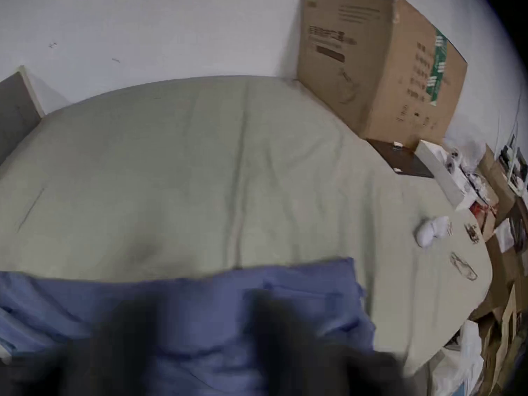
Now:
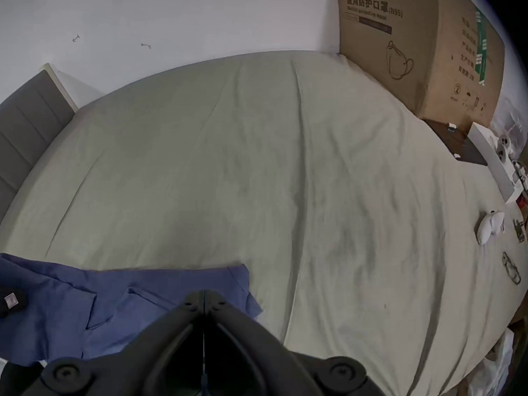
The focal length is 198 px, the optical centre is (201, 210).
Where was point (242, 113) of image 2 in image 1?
[191, 132]
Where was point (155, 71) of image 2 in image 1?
[121, 85]
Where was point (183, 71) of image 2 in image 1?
[147, 88]
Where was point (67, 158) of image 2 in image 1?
[30, 162]
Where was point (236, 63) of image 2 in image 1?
[196, 84]
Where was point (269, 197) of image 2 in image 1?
[204, 204]
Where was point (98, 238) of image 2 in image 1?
[56, 237]
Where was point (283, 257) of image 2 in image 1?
[213, 253]
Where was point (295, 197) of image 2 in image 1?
[227, 204]
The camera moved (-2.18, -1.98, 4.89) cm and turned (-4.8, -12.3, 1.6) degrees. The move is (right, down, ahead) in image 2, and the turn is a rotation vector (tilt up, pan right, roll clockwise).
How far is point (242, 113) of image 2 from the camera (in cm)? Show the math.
In image 1: (191, 132)
Lens distortion: too large to triangulate
Depth by eye ≈ 41.1 cm
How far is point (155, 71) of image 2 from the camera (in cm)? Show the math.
In image 1: (121, 85)
Lens distortion: too large to triangulate
Depth by eye ≈ 83.1 cm
